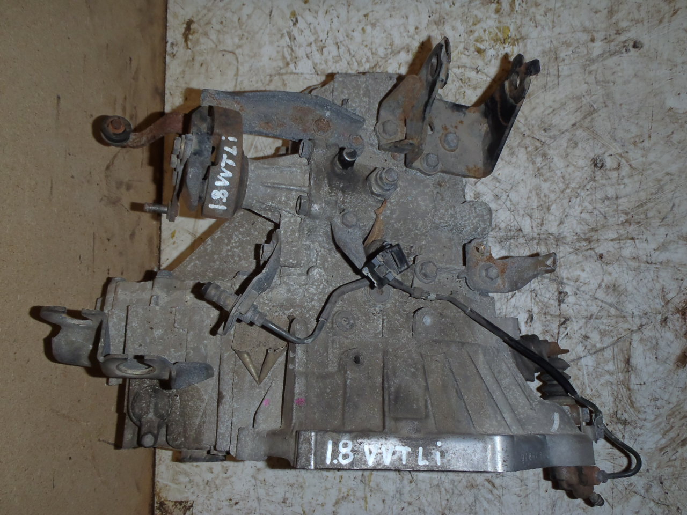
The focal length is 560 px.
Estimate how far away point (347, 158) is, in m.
0.502
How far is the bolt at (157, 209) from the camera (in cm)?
57.0
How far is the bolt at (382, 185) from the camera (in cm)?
51.0
